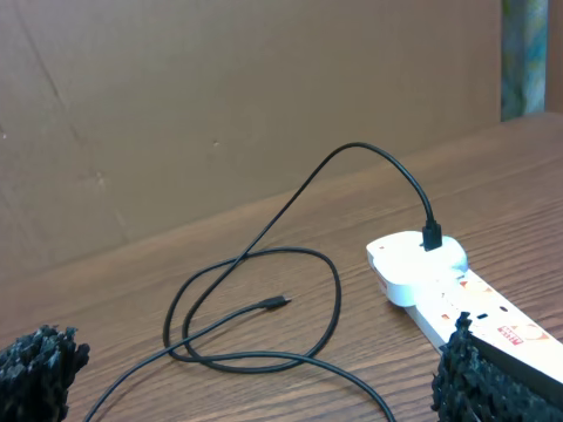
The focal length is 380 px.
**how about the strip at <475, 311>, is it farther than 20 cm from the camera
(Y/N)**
Y.

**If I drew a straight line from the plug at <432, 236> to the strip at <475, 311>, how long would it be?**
I'd say 6.2 cm.

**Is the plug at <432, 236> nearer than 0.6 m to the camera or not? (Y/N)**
Y.

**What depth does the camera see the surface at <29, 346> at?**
Estimated at 7.5 cm.

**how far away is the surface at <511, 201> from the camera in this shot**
Somewhere near 44.6 cm.

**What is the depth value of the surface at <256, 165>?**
The surface at <256, 165> sits about 61.5 cm away.

